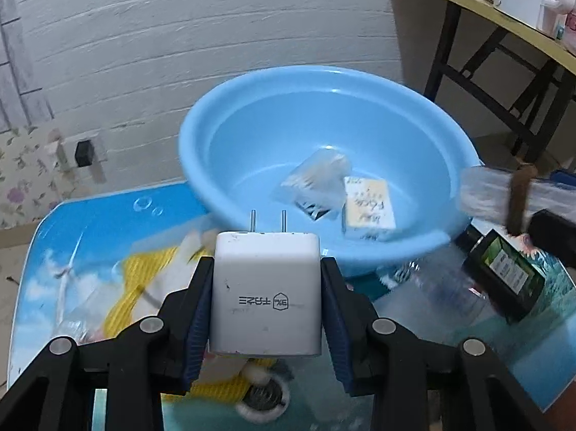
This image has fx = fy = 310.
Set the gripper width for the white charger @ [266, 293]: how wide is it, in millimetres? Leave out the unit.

38

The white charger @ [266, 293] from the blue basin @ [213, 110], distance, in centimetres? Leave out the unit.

21.6

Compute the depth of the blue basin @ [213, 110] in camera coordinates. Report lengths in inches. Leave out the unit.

11.2

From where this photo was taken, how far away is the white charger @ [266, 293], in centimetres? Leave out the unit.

10.3

